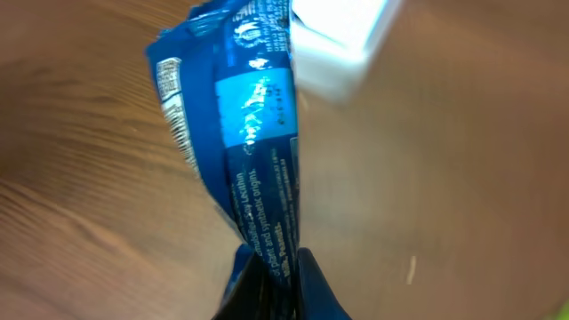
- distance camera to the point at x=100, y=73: 308mm.
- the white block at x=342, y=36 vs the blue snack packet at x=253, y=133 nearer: The blue snack packet.
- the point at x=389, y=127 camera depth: 297mm.
